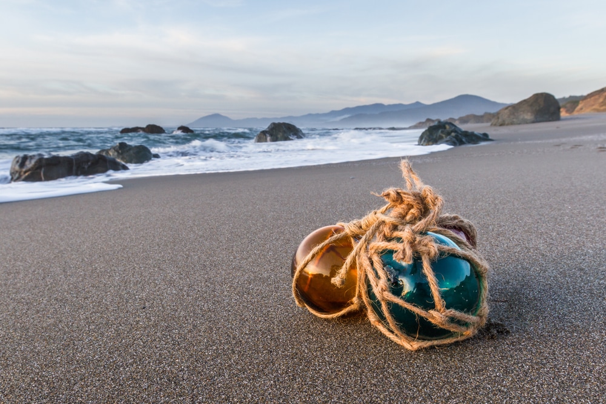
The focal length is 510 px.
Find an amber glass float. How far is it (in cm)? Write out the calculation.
Location: (325, 272)
Edge pixels: (322, 227), (327, 314)
Span in pixels = √((327 - 322)² + (314 - 227)²) = 87 px
True span ≈ 7.6 cm
Distance from the camera = focal length × true span / span in pixels = 510 × 7.6 / 87 = 44.6 cm
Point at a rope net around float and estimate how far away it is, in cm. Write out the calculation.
Location: (406, 246)
Edge pixels: (368, 213), (465, 338)
Span in pixels = √((465 - 368)² + (338 - 213)²) = 158 px
True span ≈ 12.9 cm
Distance from the camera = focal length × true span / span in pixels = 510 × 12.9 / 158 = 41.6 cm
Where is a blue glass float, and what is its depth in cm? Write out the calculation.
Location: (420, 291)
Edge pixels: (371, 306), (477, 277)
Span in pixels = √((477 - 371)² + (306 - 277)²) = 110 px
True span ≈ 8.5 cm
Distance from the camera = focal length × true span / span in pixels = 510 × 8.5 / 110 = 39.4 cm
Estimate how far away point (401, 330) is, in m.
0.408
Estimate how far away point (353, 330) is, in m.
0.461
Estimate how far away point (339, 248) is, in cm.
43.6
